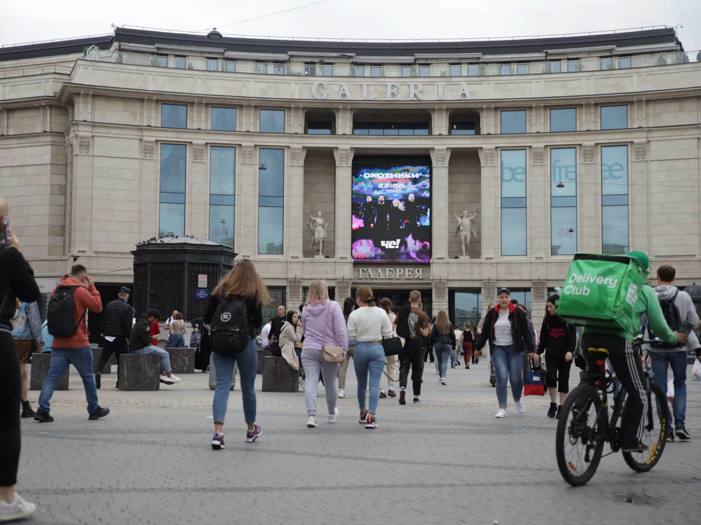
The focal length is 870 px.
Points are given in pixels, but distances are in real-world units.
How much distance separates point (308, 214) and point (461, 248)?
9.08m

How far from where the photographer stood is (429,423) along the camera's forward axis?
11192mm

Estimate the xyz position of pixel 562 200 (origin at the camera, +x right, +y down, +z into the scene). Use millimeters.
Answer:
(11782, -3462, 48529)

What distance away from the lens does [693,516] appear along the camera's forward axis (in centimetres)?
551

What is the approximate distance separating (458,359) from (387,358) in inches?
808

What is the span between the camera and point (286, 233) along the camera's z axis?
49.2 meters

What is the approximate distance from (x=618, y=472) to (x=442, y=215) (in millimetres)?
42546

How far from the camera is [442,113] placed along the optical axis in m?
49.6

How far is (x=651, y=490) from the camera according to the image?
645 centimetres

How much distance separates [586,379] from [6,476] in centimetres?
425

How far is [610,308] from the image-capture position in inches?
262

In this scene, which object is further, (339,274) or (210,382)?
(339,274)

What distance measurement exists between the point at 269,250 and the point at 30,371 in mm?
32175

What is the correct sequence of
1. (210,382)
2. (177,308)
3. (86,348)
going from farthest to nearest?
(177,308)
(210,382)
(86,348)

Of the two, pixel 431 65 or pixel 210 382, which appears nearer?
pixel 210 382

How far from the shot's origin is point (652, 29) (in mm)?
53042

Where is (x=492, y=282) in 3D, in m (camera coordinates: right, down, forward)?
(7.90, 1.12, 48.60)

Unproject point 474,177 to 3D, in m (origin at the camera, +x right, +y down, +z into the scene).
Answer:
(7.30, -5.00, 51.35)

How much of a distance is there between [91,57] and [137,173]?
724cm

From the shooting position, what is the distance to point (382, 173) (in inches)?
1994

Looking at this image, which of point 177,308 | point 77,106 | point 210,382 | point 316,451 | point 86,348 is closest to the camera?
point 316,451

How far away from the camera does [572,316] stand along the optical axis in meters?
6.87

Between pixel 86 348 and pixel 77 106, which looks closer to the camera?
pixel 86 348
